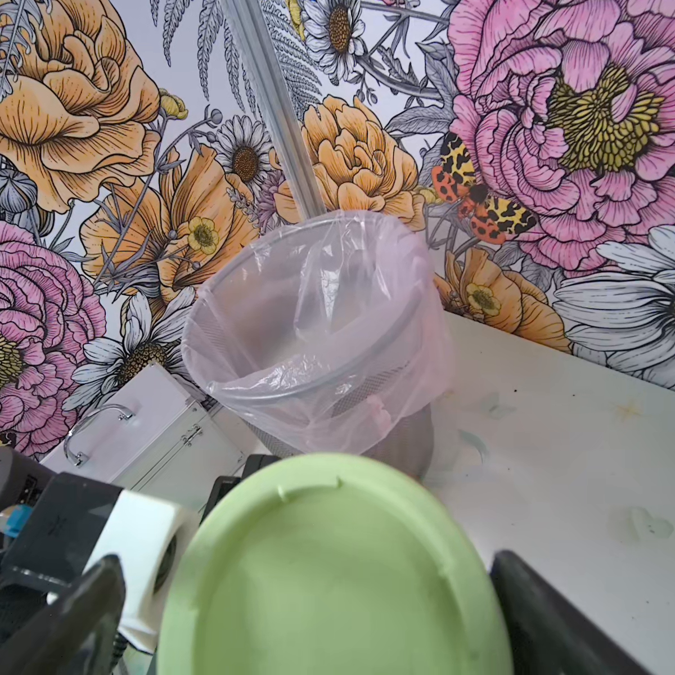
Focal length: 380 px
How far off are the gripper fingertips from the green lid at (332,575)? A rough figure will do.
1 cm.
